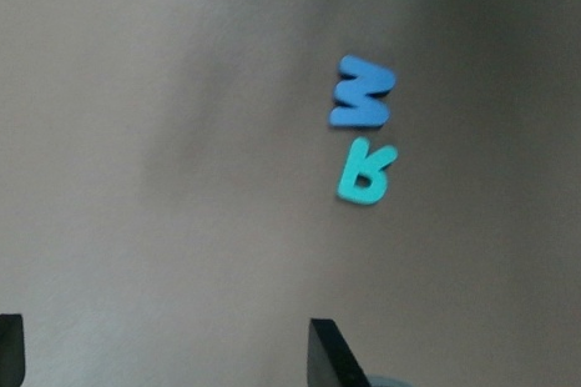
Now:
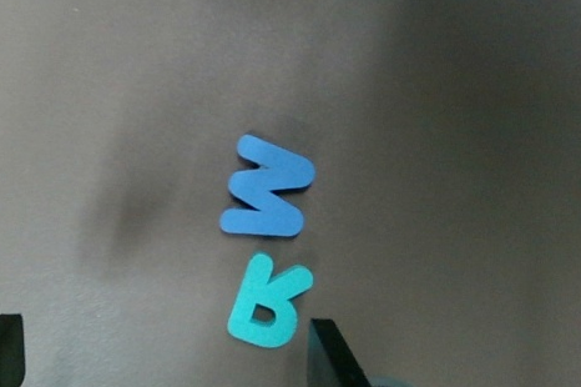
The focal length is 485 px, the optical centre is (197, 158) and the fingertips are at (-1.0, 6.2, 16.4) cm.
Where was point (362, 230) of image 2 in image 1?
[430, 119]
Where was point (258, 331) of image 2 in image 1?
[360, 193]
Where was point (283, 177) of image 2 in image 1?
[373, 84]
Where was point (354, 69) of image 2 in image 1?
[419, 8]
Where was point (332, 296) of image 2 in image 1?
[410, 166]
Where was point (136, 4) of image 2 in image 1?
out of view
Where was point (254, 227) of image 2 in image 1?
[354, 120]
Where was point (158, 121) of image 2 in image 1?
[280, 50]
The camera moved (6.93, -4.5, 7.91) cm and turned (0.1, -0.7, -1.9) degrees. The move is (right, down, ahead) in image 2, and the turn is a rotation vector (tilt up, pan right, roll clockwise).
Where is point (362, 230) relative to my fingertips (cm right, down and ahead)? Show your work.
Same point in image 1: (430, 119)
Lens distortion: small
With the camera's turn undone = (430, 119) rotated by (-0.1, 0.7, 1.9) degrees = (438, 128)
Parallax in y = 128 − 230 = -102 px
Pixels from centre = 128 − 158 = -30 px
Depth = (focal length × move down − pixels from centre × move ahead) ÷ parallax = (485 × (-4.5) − (-30) × 7.91) ÷ (-102) = (-2182.5 − (-237.3)) ÷ (-102) = -1945.2 ÷ (-102) = 19.1 cm
Right of the camera = (x − centre x) × depth ÷ focal length = (362 − 197) × 19.1 ÷ 485 = 6.5 cm
Down from the camera = (y − centre y) × depth ÷ focal length = (230 − 158) × 19.1 ÷ 485 = 2.8 cm
Offset = (right, down, depth) − fingertips = (6.5, 2.8, 19.1) − (-1.0, 6.2, 16.4) = (7.5, -3.4, 2.7) cm
Between the fingers? no
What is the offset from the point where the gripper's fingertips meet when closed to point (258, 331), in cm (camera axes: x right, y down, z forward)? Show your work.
Same point in image 1: (360, 193)
Lens distortion: small
With the camera's turn undone = (360, 193) rotated by (-0.1, 0.7, 1.9) degrees = (365, 200)
Parallax in y = 200 − 331 = -131 px
Pixels from centre = 200 − 158 = 42 px
Depth = (focal length × move down − pixels from centre × move ahead) ÷ parallax = (485 × (-4.5) − 42 × 7.91) ÷ (-131) = (-2182.5 − 332.22) ÷ (-131) = -2514.72 ÷ (-131) = 19.2 cm
Right of the camera = (x − centre x) × depth ÷ focal length = (258 − 197) × 19.2 ÷ 485 = 2.4 cm
Down from the camera = (y − centre y) × depth ÷ focal length = (331 − 158) × 19.2 ÷ 485 = 6.8 cm
Offset = (right, down, depth) − fingertips = (2.4, 6.8, 19.2) − (-1.0, 6.2, 16.4) = (3.4, 0.6, 2.8) cm
Between the fingers? no
